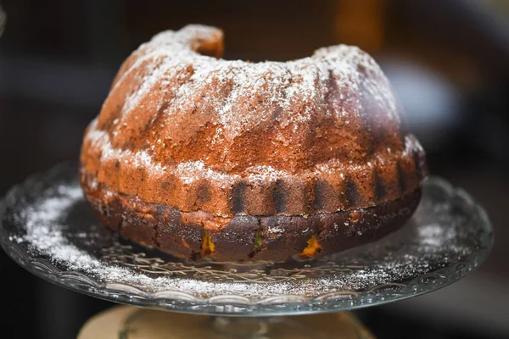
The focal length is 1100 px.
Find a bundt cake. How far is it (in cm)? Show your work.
Pixel: (250, 152)
Endpoints: (82, 145), (423, 160)
Size in pixels = √((423 − 82)² + (160 − 145)²) = 341 px
Actual size ≈ 23.5 cm
Depth = focal length × actual size / size in pixels = 1100 × 23.5 / 341 = 75.8 cm
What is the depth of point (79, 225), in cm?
83.2
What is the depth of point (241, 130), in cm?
73.7
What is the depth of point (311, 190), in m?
0.743
